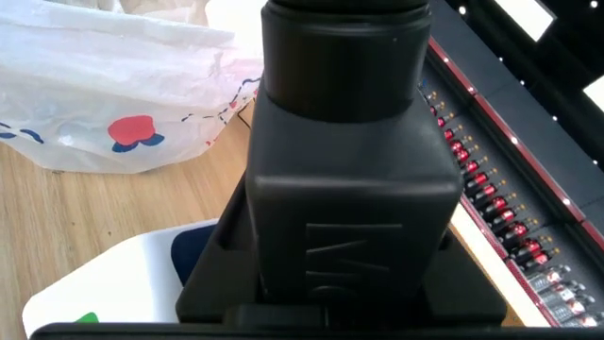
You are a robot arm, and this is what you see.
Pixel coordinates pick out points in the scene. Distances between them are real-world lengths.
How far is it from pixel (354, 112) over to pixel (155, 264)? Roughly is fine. 0.07 meters
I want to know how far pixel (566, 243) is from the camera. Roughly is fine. 1.88 meters
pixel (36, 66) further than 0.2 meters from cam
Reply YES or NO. NO
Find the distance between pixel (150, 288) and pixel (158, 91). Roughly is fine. 0.09 meters
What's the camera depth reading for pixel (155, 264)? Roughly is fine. 0.09 meters
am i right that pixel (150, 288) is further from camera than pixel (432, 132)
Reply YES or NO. YES
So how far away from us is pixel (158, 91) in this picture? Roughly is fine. 0.14 meters
